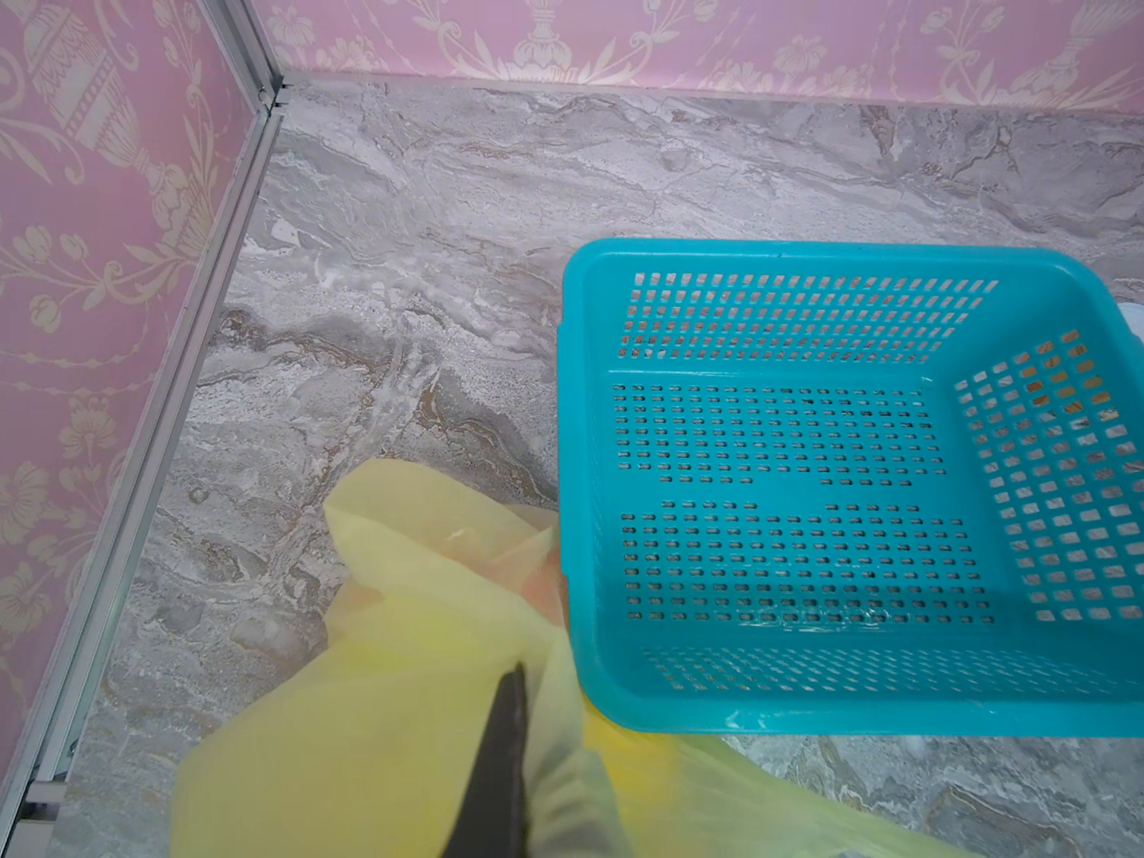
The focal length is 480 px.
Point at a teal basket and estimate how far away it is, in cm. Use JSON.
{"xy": [893, 510], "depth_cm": 36.2}
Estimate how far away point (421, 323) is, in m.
0.415
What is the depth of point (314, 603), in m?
0.330
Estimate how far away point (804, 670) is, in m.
0.264
